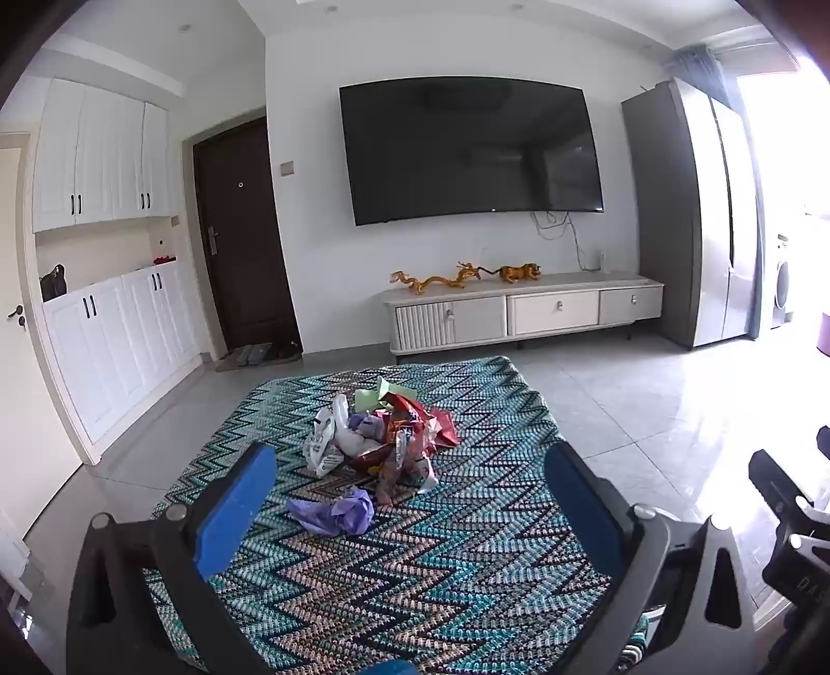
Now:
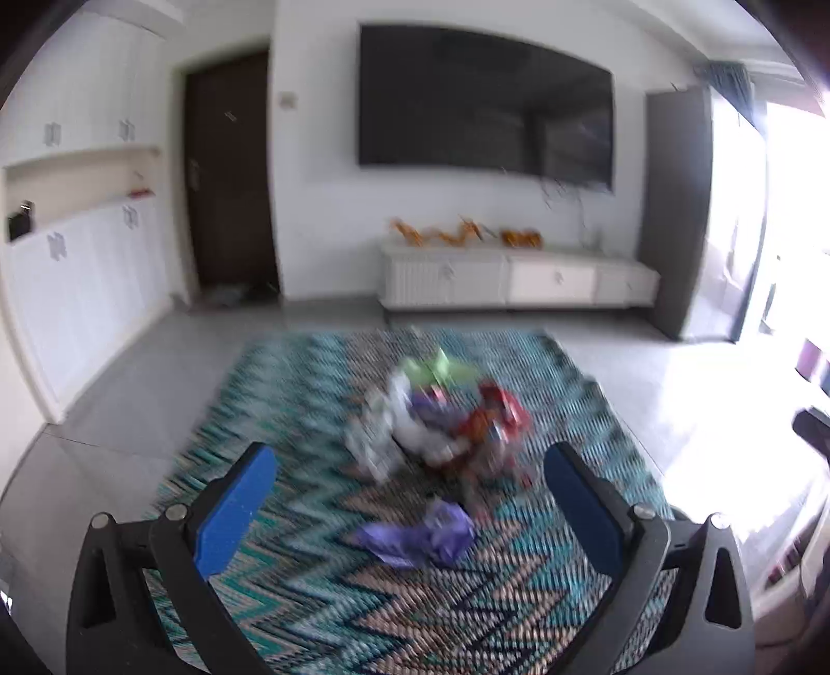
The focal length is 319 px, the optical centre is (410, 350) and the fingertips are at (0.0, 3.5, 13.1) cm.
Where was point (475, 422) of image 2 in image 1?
[388, 428]
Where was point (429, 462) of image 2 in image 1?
[355, 461]
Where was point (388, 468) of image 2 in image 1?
[328, 466]
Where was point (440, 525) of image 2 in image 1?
[341, 499]
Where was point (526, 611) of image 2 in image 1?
[409, 582]
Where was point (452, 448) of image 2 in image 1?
[373, 449]
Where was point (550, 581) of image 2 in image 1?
[438, 560]
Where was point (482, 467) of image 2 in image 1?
[393, 464]
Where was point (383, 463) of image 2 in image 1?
[323, 462]
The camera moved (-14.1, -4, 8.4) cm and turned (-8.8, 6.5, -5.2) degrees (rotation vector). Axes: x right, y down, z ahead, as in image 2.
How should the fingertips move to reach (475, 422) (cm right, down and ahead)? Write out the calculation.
In image 1: (388, 428)
Lens distortion: small
Corrected for the turn = (388, 428) rotated by (8.8, -6.5, 5.2) degrees = (347, 374)
Shift in x = 347 - 475 = -128 px
Pixels from centre = 347 - 410 = -63 px
Depth = (focal length × move right - pixels from centre × move ahead) / shift = (319 × (-14.1) - (-63) × 8.4) / (-128) = (-4497.9 - (-529.2)) / (-128) = -3968.7 / (-128) = 31.0 cm
Right of the camera ≈ 6.5 cm
Down from the camera ≈ 7.2 cm
From the fingertips = (right, down, depth) - fingertips = (6.5, 7.2, 31.0) - (0.0, 3.5, 13.1) = (6.5, 3.7, 17.9) cm
Is that point where the fingertips would close? no
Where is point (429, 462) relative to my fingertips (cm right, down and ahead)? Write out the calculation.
In image 1: (355, 461)
Lens distortion: small
Corrected for the turn = (355, 461) rotated by (8.8, -6.5, 5.2) degrees = (312, 404)
Shift in x = 312 - 429 = -117 px
Pixels from centre = 312 - 410 = -98 px
Depth = (focal length × move right - pixels from centre × move ahead) / shift = (319 × (-14.1) - (-98) × 8.4) / (-117) = (-4497.9 - (-823.2)) / (-117) = -3674.7 / (-117) = 31.4 cm
Right of the camera ≈ 2.0 cm
Down from the camera ≈ 11.6 cm
From the fingertips = (right, down, depth) - fingertips = (2.0, 11.6, 31.4) - (0.0, 3.5, 13.1) = (2.0, 8.1, 18.3) cm
Is that point where the fingertips would close? no
